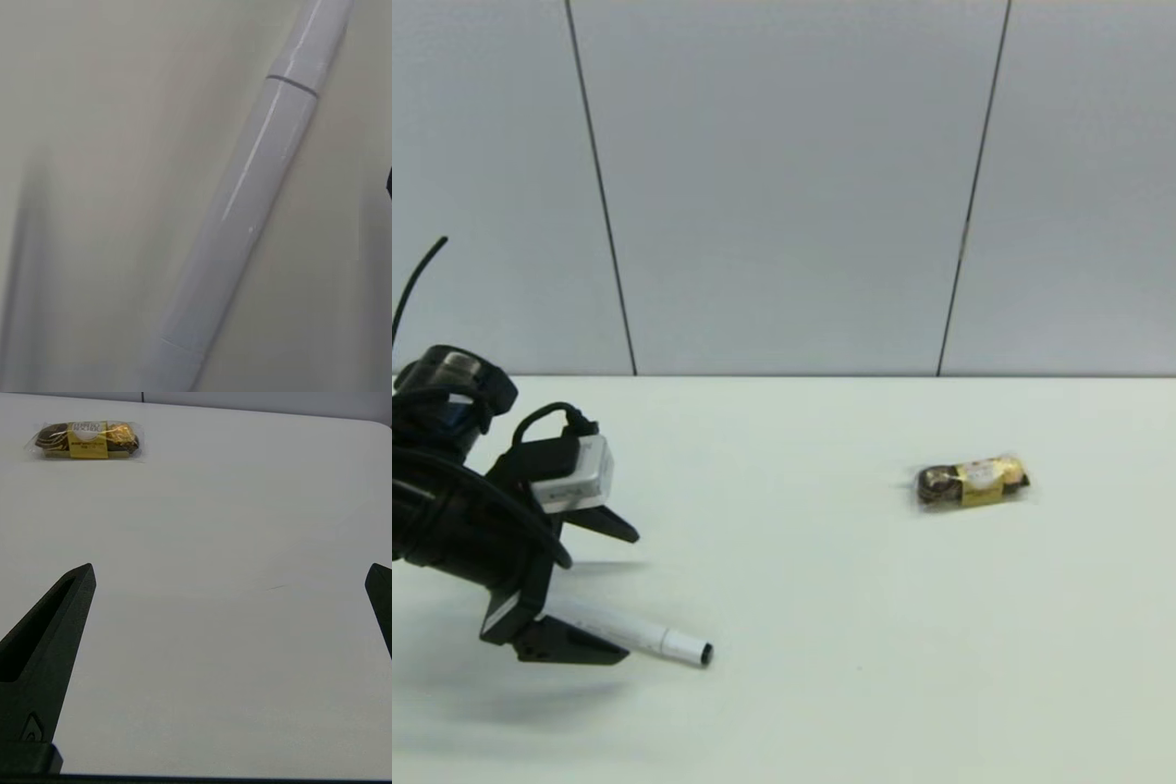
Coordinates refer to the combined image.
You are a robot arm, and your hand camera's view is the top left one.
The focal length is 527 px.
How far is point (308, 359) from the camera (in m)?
0.15
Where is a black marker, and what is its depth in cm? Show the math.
Position in the image: (249, 206)
Endpoints: (209, 208), (261, 231)
Size in the image = √((261 - 209)² + (231 - 208)²) = 57 px
Real size ≈ 1.6 cm
Depth = focal length · real size / size in the image = 527 · 1.6 / 57 = 14.8 cm
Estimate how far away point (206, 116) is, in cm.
16.1
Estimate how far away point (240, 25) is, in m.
0.16
